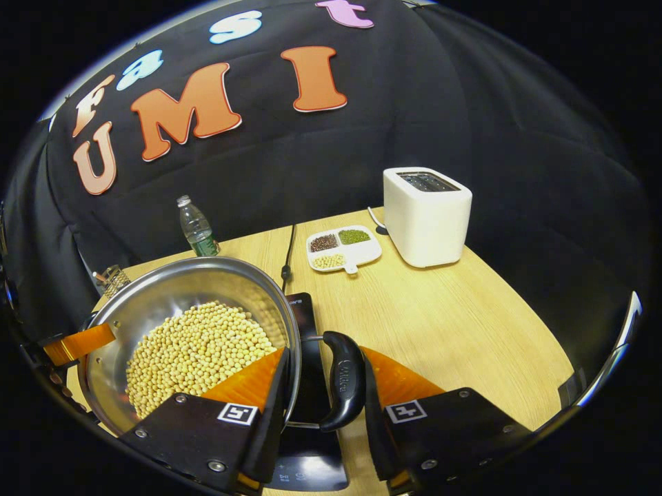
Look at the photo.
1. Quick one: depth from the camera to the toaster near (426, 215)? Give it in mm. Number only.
322
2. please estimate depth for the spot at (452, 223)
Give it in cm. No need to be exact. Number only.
32
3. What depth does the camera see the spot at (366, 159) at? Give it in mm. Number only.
633
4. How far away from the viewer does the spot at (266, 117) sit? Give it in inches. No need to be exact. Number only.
20
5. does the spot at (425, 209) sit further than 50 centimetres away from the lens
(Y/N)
N
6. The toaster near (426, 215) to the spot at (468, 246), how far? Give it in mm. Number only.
643
